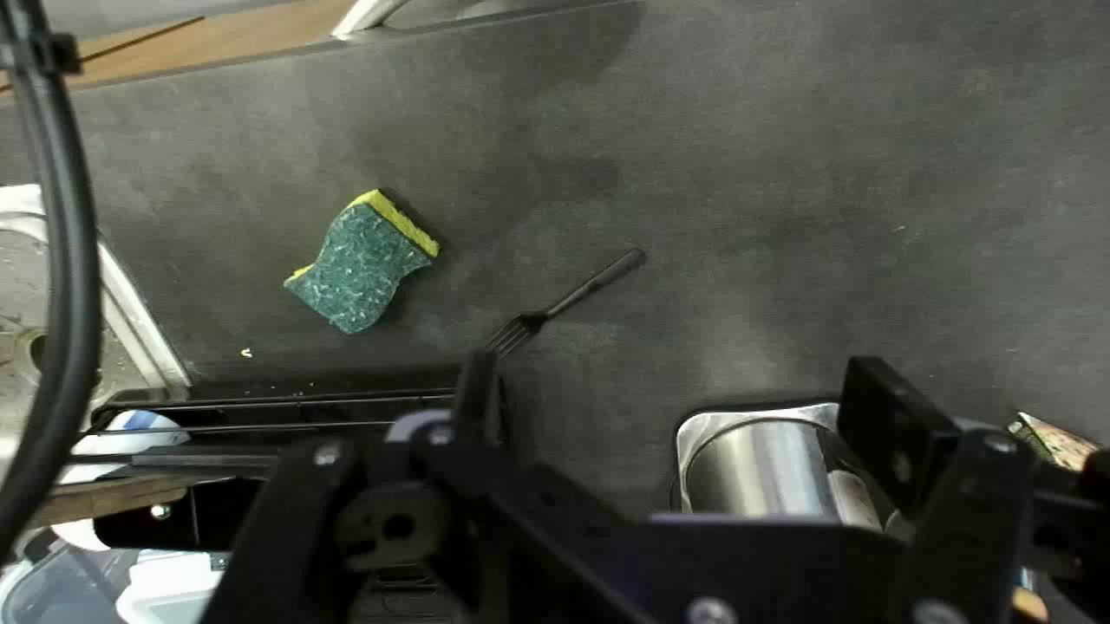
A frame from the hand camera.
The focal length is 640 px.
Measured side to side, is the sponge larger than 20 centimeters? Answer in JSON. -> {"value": false}
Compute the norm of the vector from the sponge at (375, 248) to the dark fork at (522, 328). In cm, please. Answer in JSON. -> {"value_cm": 13.9}
